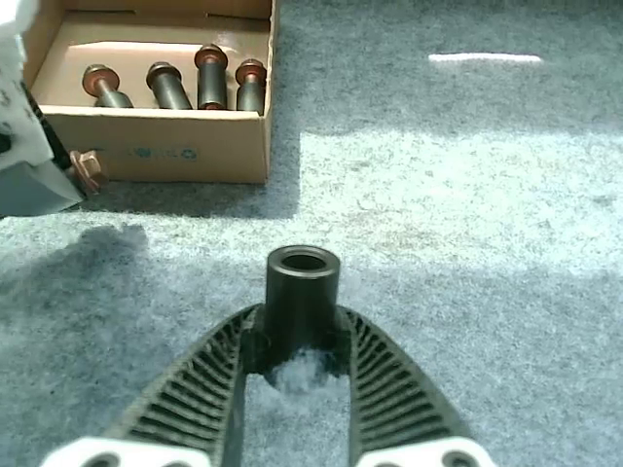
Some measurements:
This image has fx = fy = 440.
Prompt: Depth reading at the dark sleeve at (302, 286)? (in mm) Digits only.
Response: 98

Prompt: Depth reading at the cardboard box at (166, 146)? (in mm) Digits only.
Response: 218

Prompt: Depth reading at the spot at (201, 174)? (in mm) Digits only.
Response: 238

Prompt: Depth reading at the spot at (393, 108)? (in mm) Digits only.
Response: 283

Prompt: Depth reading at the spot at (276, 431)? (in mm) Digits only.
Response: 183

